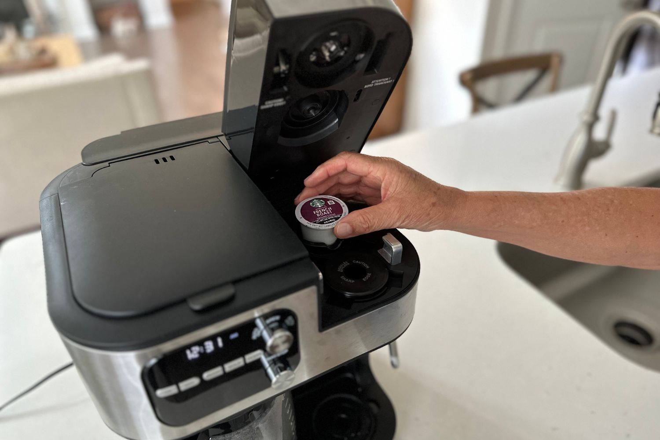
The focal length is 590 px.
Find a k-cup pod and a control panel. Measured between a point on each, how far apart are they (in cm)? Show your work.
K-cup pod: at (320, 218), depth ≈ 57.1 cm
Control panel: at (224, 367), depth ≈ 47.7 cm
Gap in the image plane ≈ 14.3 cm
Depth gap = 57.1 − 47.7 = 9.4 cm
Total distance = √(gap in the image plane² + depth gap²) = √(14.3² + 9.4²) = 17.1 cm
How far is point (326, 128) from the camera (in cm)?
61.9
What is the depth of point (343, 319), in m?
0.516
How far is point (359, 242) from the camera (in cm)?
58.8
